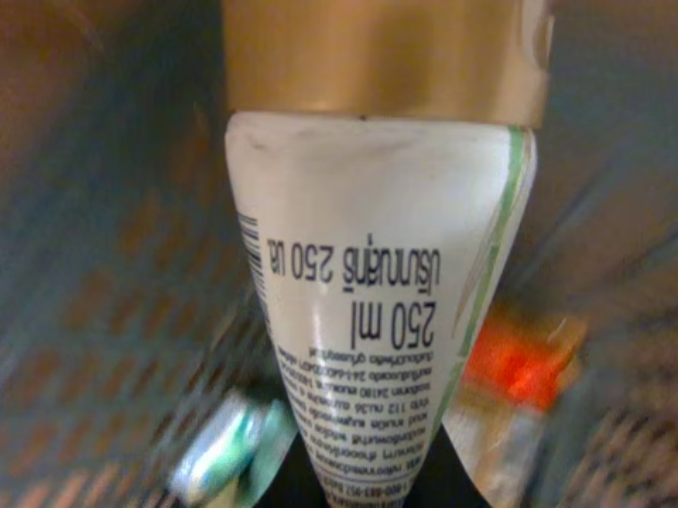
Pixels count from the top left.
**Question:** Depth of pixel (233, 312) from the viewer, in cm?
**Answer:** Roughly 27.7cm.

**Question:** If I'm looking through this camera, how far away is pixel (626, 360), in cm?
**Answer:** About 28.5cm.

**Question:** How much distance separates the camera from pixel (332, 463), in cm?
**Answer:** About 6.5cm from the camera.

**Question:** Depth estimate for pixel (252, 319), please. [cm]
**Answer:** Its depth is about 29.9cm.

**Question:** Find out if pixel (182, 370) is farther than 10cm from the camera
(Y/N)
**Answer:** Y

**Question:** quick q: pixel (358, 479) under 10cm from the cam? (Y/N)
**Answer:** Y

